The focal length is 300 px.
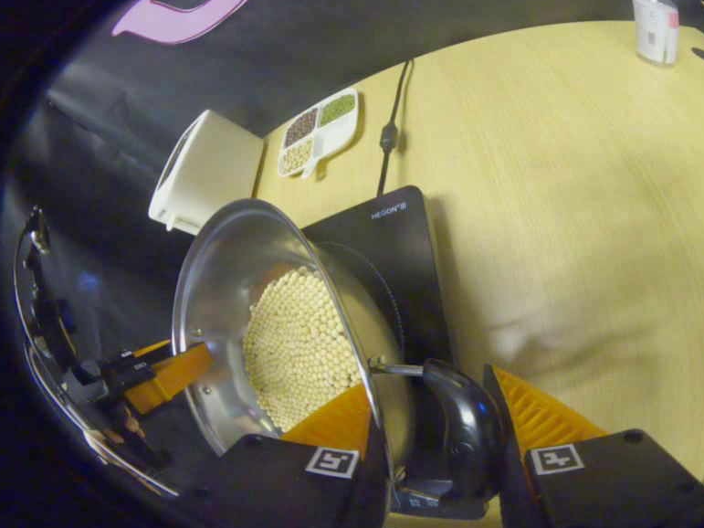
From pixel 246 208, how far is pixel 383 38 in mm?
394

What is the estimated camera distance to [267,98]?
46.2 cm

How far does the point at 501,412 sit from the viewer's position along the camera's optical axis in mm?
94

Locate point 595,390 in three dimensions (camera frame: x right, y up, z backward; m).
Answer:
(0.177, -0.118, -0.147)

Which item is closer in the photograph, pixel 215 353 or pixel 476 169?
pixel 476 169

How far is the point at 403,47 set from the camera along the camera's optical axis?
1.170ft

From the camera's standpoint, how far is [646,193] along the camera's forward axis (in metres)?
0.149

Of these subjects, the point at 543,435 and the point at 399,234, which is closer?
the point at 543,435

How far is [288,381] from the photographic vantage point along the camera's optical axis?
0.262 metres

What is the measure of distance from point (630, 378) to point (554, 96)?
1.123ft

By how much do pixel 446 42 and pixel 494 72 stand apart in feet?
0.470

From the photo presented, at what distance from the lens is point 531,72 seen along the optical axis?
9.64 inches

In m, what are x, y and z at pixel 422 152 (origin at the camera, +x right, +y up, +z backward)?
(0.075, 0.146, -0.308)

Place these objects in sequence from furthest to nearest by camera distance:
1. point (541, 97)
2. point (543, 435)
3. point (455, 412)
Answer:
1. point (541, 97)
2. point (455, 412)
3. point (543, 435)

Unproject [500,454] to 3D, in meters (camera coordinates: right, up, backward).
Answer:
(0.045, -0.077, -0.072)

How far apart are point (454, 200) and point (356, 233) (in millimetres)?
103

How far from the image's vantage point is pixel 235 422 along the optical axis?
0.286 meters

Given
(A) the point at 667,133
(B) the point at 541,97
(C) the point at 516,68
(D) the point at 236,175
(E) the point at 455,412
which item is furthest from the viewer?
(D) the point at 236,175

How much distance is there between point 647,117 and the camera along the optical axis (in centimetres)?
14.7

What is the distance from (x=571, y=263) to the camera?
187mm

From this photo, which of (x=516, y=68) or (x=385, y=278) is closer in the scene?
(x=385, y=278)

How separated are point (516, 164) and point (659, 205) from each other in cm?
14.9

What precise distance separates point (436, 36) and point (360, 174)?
0.309 m
